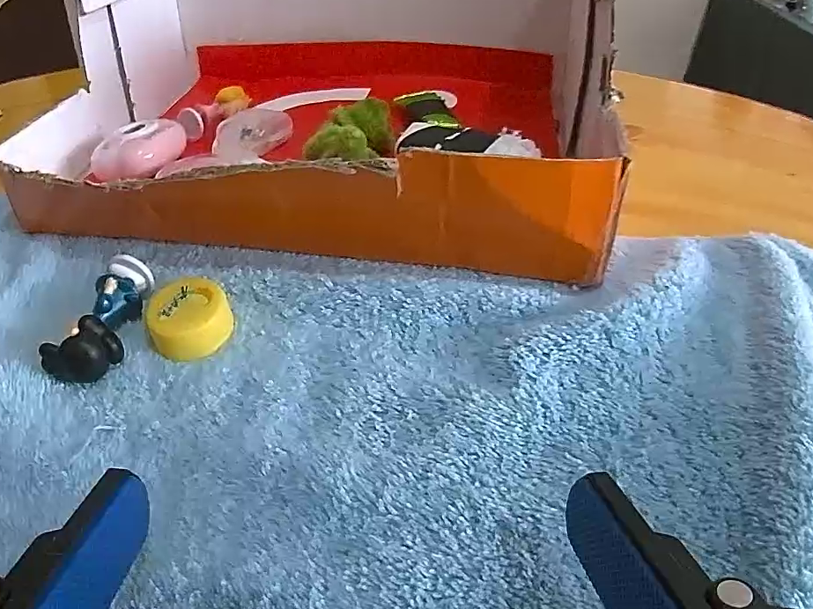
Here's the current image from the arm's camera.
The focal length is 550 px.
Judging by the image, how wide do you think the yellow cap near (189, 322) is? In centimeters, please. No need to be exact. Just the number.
3
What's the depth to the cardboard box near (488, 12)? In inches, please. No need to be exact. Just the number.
11
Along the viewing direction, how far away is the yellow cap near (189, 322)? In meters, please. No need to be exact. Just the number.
0.17
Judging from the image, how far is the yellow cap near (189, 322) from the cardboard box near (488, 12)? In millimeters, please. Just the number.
263
